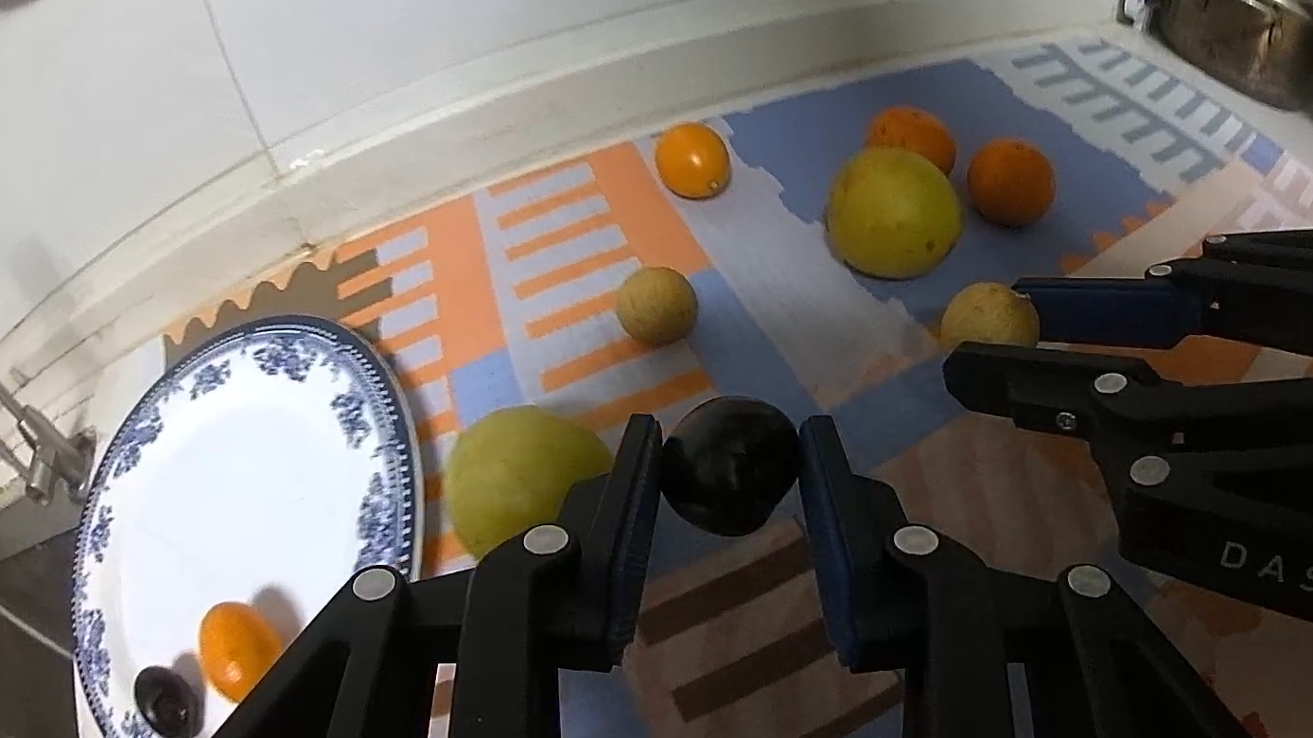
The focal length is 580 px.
direction to move the dark round fruit near (733, 454) to reach the big green-yellow fruit near (512, 467), left or right: left
Carrying the blue-and-white plate near (260, 476) to the dark round fruit near (733, 454) means a horizontal move to the right in the frame.
